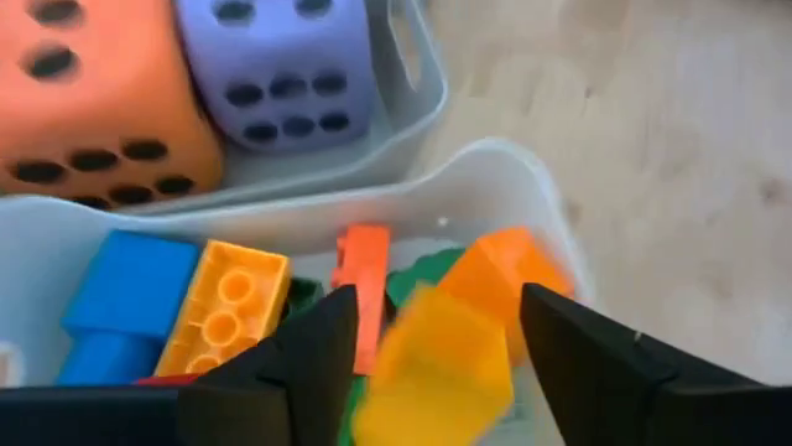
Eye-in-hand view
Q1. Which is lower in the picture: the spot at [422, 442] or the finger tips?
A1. The spot at [422, 442] is lower in the picture.

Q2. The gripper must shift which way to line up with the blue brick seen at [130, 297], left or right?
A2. Left.

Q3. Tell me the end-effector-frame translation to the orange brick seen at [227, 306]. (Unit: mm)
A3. 76 millimeters to the left, 25 millimeters down, 36 millimeters forward.

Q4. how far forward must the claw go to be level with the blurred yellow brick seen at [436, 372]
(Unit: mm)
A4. 5 millimeters.

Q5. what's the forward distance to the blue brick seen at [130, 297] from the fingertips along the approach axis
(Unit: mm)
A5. 25 millimeters.

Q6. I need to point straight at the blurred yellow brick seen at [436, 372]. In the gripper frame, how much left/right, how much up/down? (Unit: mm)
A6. 1 millimeter to the right, 30 millimeters down.

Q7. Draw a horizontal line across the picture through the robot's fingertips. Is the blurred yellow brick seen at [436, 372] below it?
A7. Yes.

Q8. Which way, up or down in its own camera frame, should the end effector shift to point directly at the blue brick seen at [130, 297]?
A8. Down.

